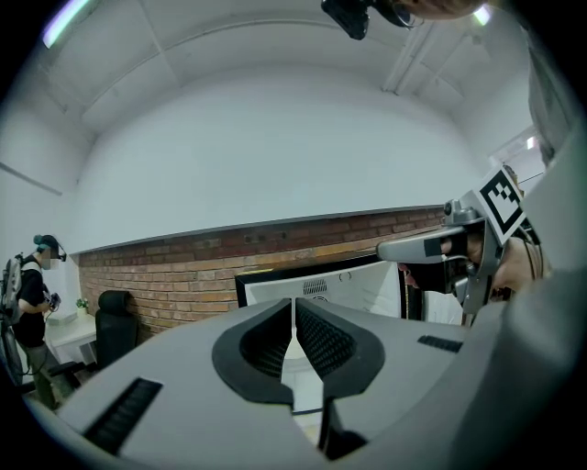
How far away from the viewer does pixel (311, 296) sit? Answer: 47.7 centimeters.
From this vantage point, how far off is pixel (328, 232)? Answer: 74.6 centimeters.
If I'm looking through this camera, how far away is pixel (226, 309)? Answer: 64.1 centimeters.
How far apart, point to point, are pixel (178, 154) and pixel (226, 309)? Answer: 95.2 centimeters.
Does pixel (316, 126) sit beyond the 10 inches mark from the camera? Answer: Yes.
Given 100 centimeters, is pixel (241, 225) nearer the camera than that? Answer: Yes.
